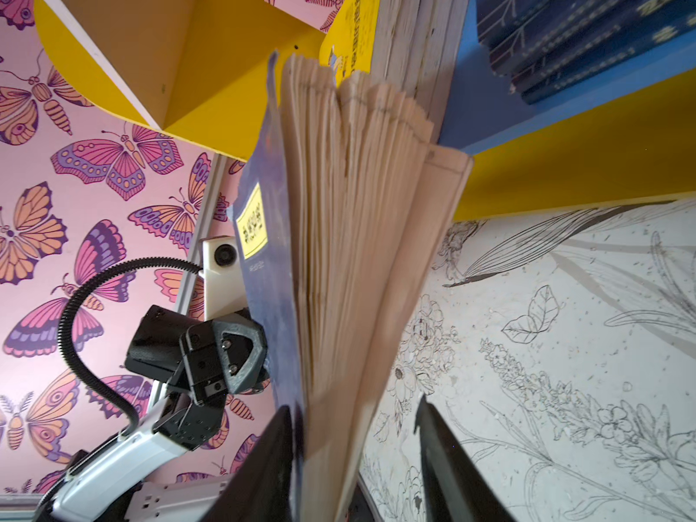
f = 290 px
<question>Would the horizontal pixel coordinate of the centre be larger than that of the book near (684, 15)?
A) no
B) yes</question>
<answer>A</answer>
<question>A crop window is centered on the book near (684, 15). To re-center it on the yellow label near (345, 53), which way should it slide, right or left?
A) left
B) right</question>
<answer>A</answer>
